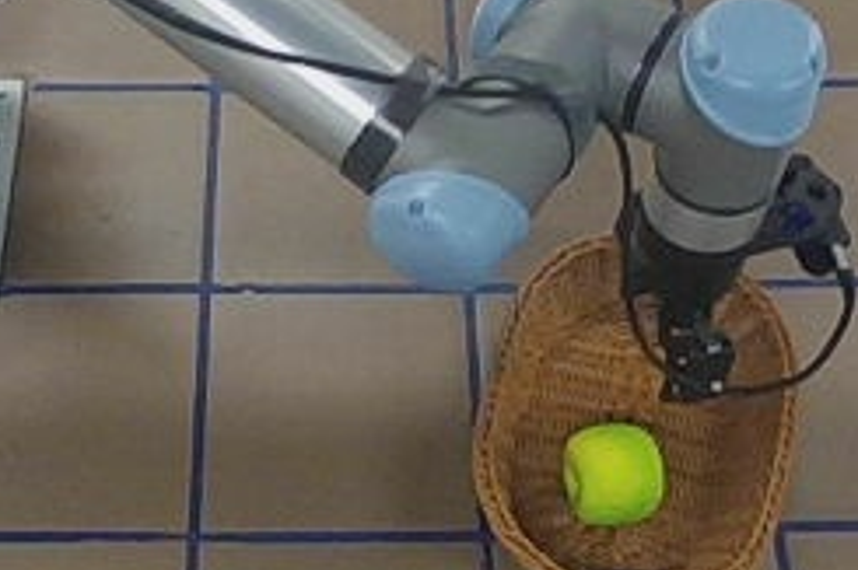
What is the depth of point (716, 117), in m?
0.696
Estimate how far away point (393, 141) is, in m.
0.676
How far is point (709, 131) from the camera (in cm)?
70.9
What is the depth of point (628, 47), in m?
0.716
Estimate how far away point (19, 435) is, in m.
1.115
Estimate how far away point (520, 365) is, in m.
1.093
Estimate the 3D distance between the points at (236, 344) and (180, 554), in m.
0.202
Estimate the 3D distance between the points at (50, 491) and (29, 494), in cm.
1.8
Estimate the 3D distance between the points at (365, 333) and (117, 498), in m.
0.265
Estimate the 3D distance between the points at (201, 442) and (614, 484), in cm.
35.3
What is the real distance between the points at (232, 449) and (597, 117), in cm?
50.5
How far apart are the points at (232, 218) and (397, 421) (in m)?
0.264
